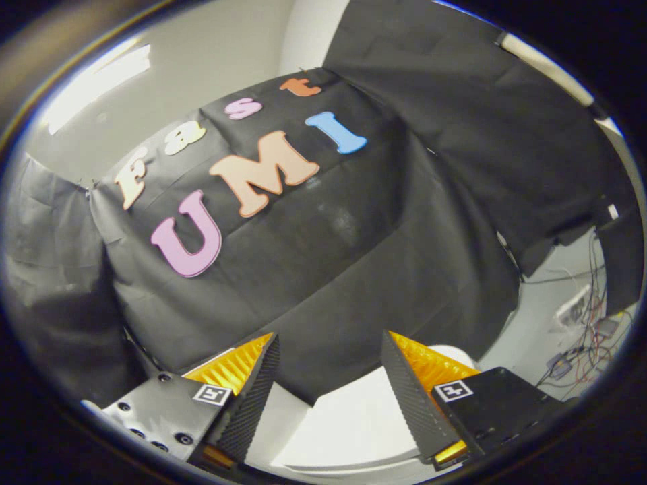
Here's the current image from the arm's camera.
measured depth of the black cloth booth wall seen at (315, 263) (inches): 28.6
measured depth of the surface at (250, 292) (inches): 27.0
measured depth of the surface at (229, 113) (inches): 32.1
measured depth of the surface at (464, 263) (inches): 27.9
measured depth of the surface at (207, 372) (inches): 3.0
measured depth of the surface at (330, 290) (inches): 27.8
